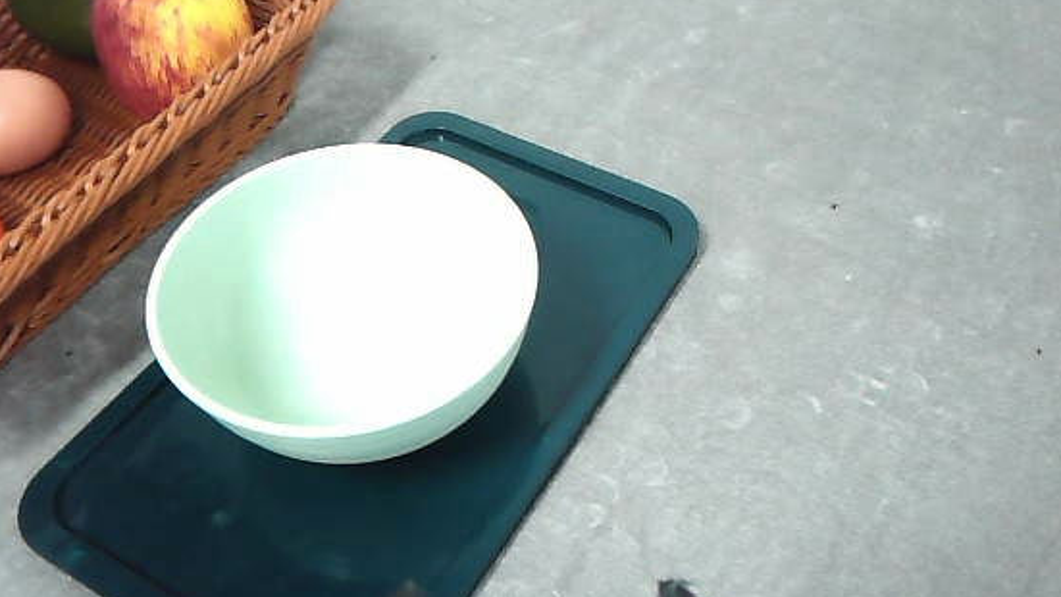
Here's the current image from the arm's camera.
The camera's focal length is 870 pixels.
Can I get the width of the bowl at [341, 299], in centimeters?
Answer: Just about 12.6 centimeters.
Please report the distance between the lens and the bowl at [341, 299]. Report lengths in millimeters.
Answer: It's about 350 millimeters away.
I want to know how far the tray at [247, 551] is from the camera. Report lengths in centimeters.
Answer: Looks like 30.9 centimeters.
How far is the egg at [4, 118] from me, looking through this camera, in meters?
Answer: Depth: 0.381 meters.
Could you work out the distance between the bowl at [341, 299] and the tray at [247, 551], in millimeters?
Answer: It comes to 106 millimeters.
